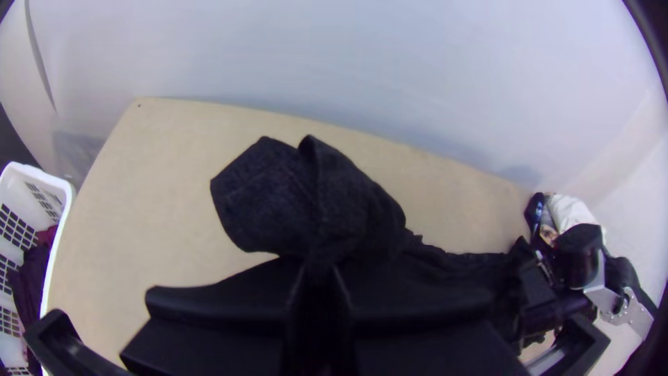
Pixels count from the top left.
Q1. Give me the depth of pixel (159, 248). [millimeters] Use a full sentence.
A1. Seen from the camera, pixel (159, 248) lies at a depth of 251 millimeters.

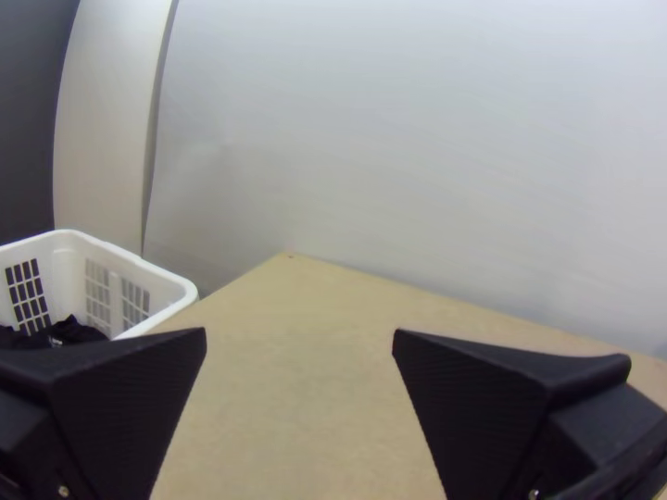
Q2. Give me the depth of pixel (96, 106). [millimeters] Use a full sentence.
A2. Seen from the camera, pixel (96, 106) lies at a depth of 653 millimeters.

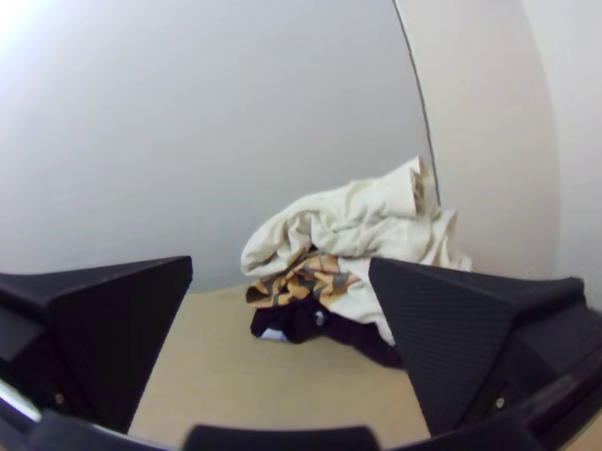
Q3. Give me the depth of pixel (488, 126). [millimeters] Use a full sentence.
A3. Seen from the camera, pixel (488, 126) lies at a depth of 772 millimeters.

